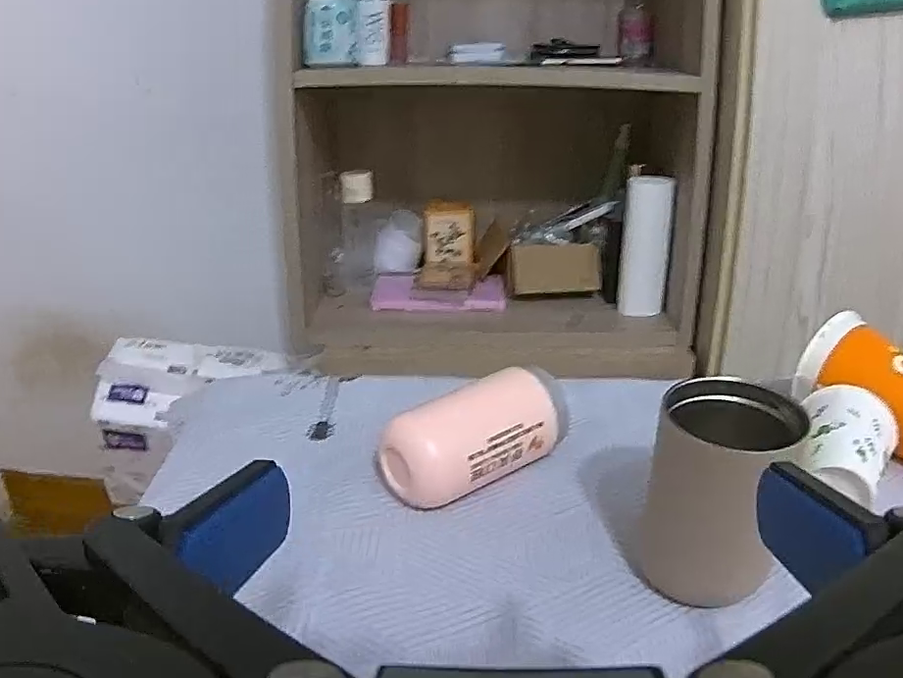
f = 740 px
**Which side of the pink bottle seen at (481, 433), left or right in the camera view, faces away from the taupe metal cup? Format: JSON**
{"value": "left"}

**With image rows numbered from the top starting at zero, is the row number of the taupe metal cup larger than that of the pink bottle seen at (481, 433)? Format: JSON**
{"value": "yes"}

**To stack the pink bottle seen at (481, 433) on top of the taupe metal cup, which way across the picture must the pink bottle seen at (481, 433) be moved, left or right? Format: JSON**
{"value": "right"}

